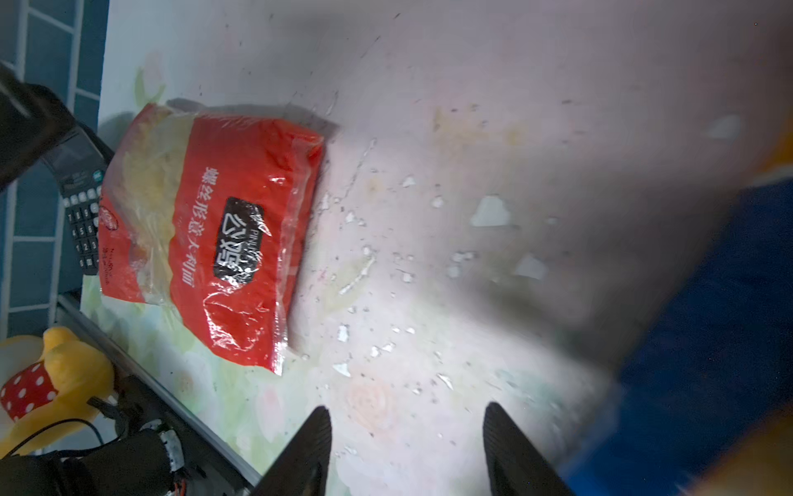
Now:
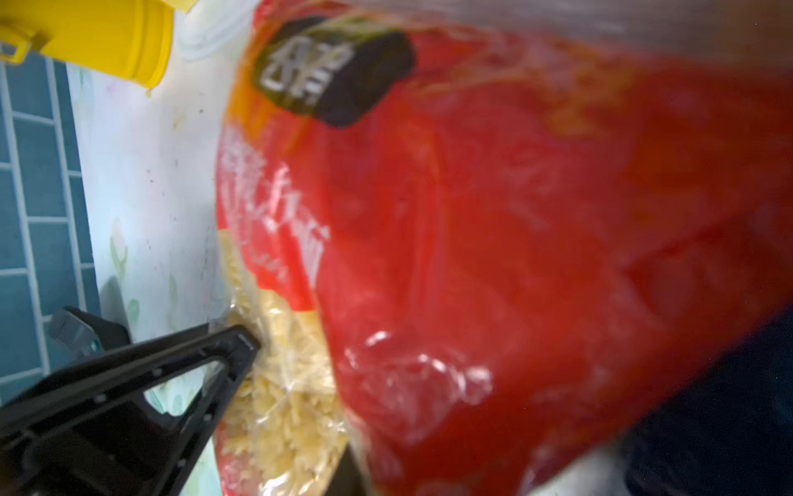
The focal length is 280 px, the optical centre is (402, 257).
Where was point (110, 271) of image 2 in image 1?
[125, 108]
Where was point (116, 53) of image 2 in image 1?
out of view
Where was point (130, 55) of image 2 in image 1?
out of view
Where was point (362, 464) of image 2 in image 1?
moved
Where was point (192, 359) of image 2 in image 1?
moved
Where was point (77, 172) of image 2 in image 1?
out of view
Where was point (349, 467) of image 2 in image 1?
on the gripper
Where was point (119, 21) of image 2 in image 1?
out of view
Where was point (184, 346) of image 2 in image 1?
moved
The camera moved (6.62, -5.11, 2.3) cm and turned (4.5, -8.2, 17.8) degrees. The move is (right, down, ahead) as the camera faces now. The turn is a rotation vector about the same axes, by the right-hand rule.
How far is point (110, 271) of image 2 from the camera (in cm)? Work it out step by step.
In image 1: (125, 108)
Lens distortion: small, but non-square pixels can throw off triangulation
Estimated depth ≈ 34.3 cm
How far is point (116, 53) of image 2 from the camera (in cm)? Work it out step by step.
In image 1: out of view, so can't triangulate
Estimated depth ≈ 19.9 cm
